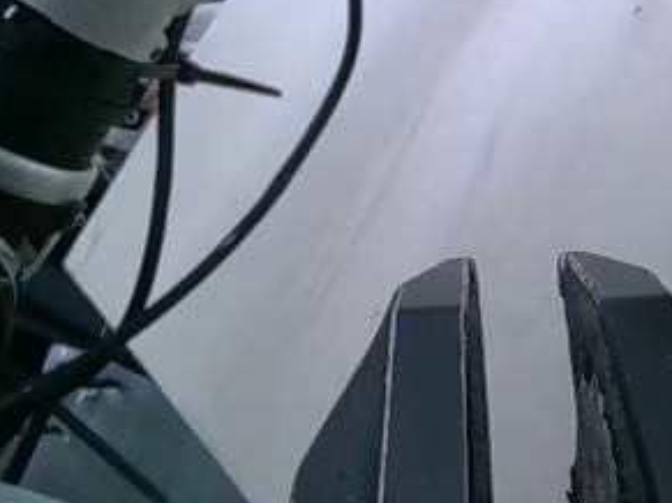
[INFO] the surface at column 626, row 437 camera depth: 6.7cm.
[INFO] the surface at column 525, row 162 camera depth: 28.2cm.
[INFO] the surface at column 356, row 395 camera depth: 7.8cm.
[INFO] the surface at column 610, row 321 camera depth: 7.6cm.
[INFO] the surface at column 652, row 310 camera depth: 7.8cm.
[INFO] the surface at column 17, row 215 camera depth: 26.3cm.
